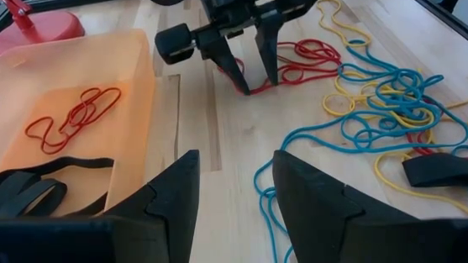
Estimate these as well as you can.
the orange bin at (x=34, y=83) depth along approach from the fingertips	10.2 inches
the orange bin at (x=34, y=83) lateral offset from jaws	left 10.0 inches
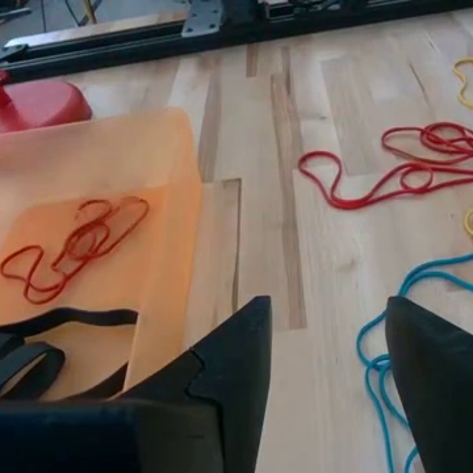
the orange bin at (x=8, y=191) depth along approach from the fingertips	10.2 inches
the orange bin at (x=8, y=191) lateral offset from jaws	left 10.0 inches
